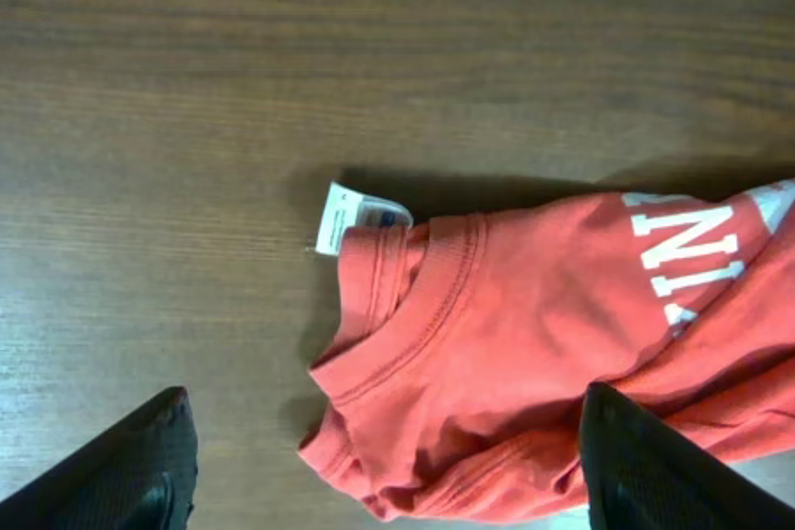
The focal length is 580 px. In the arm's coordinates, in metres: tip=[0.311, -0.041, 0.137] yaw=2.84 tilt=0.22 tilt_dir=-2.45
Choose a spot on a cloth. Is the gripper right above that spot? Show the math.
Cloth: at (746, 306)
Spot straight below the gripper: (346, 203)
Offset right in the picture ≈ 0.169 m
Offset up in the picture ≈ -0.044 m
Picture right, in the arm's axes = (cos(yaw), sin(yaw)) = (cos(2.84), sin(2.84)) = (-0.955, 0.297)
Picture up, in the arm's axes = (-sin(yaw), cos(yaw)) = (-0.297, -0.955)
Move = offset right × picture right + offset up × picture up = 0.169 × (-0.955, 0.297) + (-0.044) × (-0.297, -0.955) = (-0.148, 0.092) m
New position = tip + move = (0.311, -0.041) + (-0.148, 0.092) = (0.163, 0.051) m
Length of the move = √((-0.148)² + 0.092²) = 0.174 m
Lined up (within 0.02 m)? 0.174 ≥ 0.02, so no
